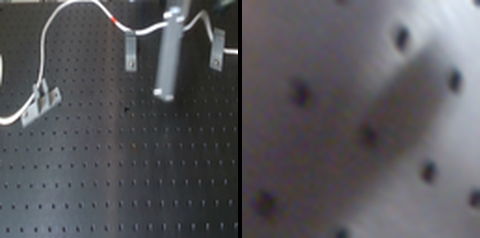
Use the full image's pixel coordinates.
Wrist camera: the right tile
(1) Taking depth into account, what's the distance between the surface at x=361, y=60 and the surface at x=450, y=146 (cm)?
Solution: 4.1 cm
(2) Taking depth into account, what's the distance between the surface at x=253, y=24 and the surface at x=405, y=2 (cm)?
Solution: 4.9 cm
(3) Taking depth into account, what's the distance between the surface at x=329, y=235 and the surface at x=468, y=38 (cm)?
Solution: 6.8 cm
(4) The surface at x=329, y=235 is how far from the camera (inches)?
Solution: 5.4 in
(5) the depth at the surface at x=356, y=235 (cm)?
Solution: 14.0 cm
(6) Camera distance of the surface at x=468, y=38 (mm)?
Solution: 157 mm
